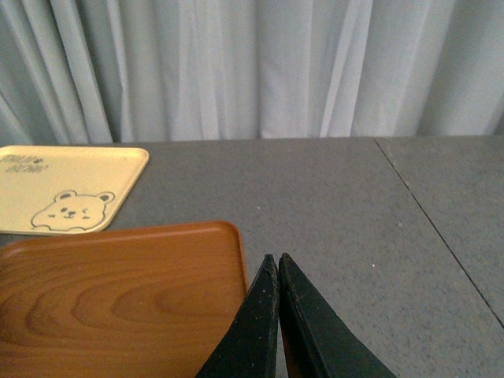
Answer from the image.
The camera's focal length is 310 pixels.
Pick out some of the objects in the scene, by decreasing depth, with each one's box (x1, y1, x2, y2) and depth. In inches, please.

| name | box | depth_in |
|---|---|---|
| white curtain | [0, 0, 504, 145] | 21.8 |
| brown wooden tray | [0, 221, 247, 377] | 13.4 |

